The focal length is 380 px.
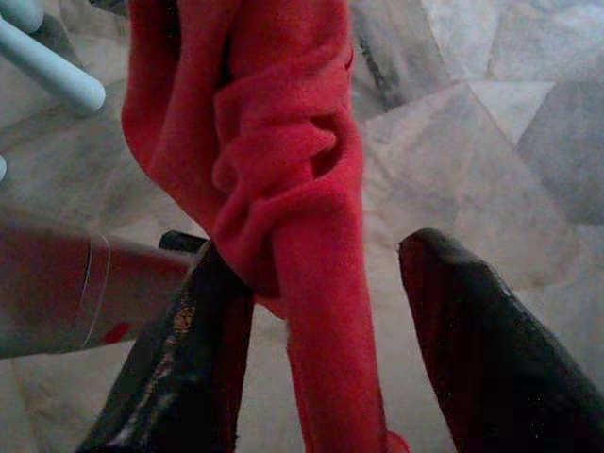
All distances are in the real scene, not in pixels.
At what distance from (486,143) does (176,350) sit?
2.570ft

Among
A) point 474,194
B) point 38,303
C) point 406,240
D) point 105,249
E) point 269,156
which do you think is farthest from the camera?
point 474,194

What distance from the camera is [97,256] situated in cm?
23.7

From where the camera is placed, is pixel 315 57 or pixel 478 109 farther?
pixel 478 109

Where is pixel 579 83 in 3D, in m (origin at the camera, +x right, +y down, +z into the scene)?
(0.542, -0.273, 0.731)

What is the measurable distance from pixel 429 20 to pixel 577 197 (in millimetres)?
445

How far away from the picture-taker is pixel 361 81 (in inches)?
29.40

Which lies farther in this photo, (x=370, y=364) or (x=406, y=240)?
(x=406, y=240)

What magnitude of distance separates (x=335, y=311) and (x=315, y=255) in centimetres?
1.0

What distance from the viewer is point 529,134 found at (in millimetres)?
723

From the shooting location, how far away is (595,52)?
737 millimetres

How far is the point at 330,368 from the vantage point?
0.067 meters

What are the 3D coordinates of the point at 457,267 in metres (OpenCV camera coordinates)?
(0.030, 0.008, 0.071)

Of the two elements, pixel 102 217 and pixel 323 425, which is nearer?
pixel 323 425

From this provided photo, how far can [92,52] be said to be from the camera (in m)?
0.800

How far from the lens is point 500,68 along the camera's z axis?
0.739 m

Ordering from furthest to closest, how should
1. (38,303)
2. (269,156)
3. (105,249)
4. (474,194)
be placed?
1. (474,194)
2. (105,249)
3. (38,303)
4. (269,156)

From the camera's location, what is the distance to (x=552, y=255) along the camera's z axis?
27.53 inches

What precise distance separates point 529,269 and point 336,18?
76.2cm

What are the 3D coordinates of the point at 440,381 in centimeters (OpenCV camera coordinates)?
(2.8, 3.2, 7.6)

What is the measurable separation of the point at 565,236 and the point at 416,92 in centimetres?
38.8

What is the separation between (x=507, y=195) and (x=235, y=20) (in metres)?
0.760

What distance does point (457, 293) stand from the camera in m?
0.069
